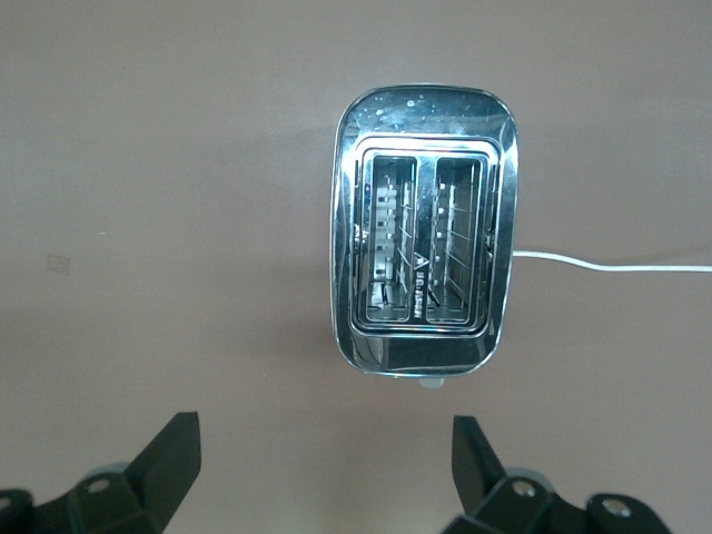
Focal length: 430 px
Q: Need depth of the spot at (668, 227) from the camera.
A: 21 inches.
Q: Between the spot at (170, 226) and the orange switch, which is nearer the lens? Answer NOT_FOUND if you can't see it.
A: NOT_FOUND
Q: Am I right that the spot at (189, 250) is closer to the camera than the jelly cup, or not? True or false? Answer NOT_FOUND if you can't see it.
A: NOT_FOUND
